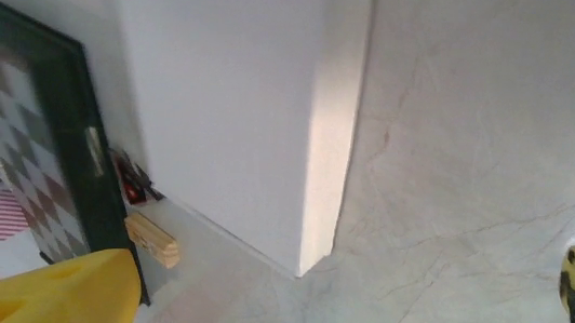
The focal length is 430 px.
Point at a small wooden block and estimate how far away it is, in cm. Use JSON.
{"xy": [145, 233], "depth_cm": 40.2}
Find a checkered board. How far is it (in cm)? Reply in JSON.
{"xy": [32, 171], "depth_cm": 43.0}
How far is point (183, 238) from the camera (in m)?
0.387
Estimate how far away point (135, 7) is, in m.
0.222
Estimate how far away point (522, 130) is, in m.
0.164
